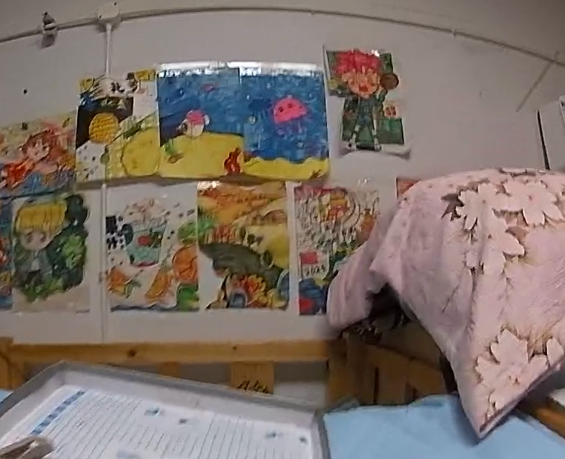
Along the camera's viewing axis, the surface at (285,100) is 54.2 in out.
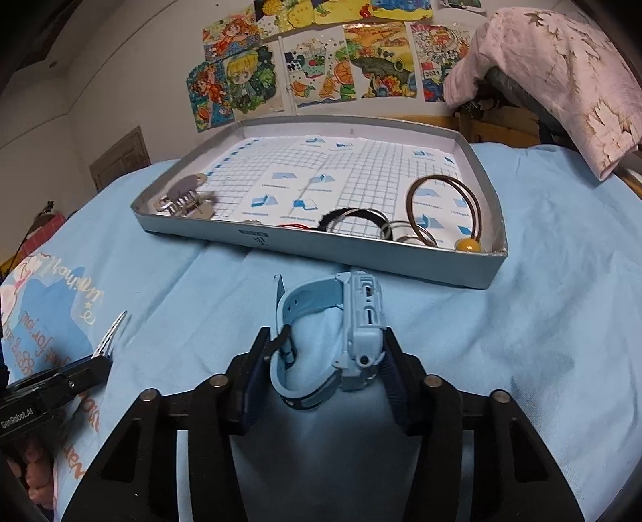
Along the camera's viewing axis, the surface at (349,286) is 4.6 in out.
